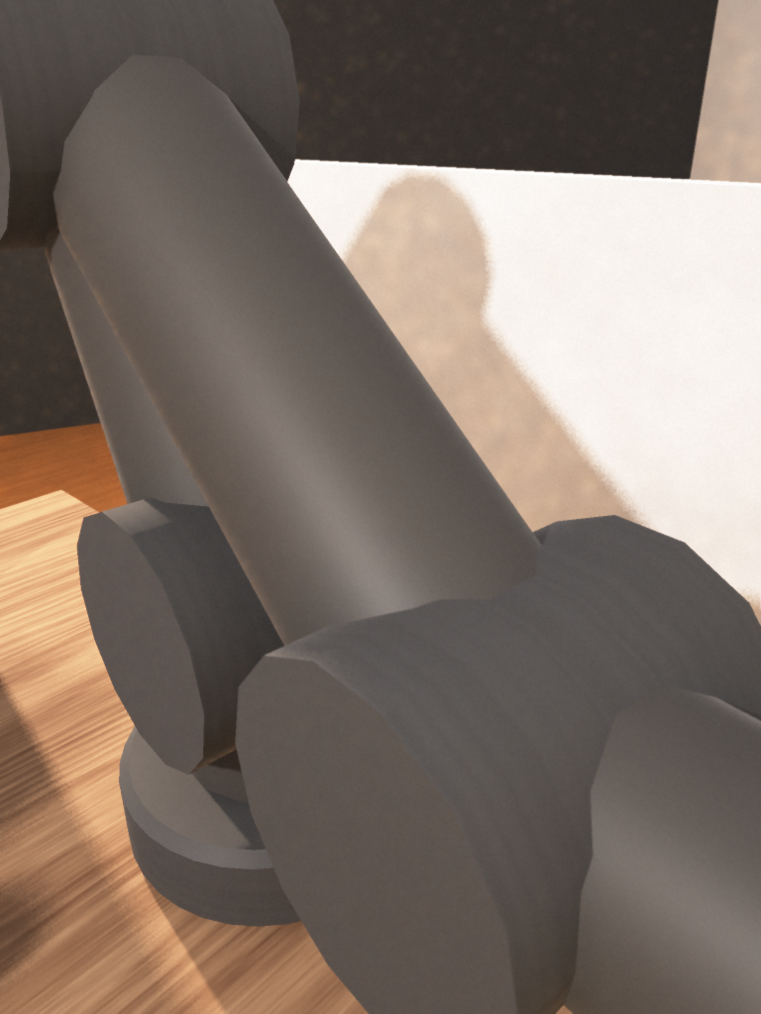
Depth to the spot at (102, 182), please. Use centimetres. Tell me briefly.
Roughly 21.1 centimeters from the viewpoint.
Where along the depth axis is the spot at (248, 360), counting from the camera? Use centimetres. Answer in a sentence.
It's roughly 18.6 centimeters from the lens.
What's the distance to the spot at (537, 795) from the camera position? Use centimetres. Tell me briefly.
13.2 centimeters.
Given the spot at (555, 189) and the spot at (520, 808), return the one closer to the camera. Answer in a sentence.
The spot at (520, 808) is in front.
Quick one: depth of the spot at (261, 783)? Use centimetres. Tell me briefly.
18.0 centimeters.
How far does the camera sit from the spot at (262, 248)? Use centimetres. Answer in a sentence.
The spot at (262, 248) sits about 19.7 centimeters away.
